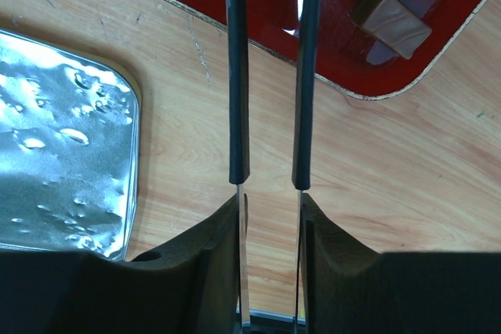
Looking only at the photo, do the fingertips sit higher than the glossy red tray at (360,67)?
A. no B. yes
A
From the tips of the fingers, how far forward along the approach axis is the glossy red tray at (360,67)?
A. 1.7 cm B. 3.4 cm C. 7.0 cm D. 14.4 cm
C
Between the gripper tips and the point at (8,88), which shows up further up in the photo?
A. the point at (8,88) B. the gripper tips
A
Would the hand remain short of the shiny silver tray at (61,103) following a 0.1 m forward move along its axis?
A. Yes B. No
B
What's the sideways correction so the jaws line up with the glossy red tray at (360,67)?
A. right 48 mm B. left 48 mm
A
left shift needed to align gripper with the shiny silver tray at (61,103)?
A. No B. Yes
B
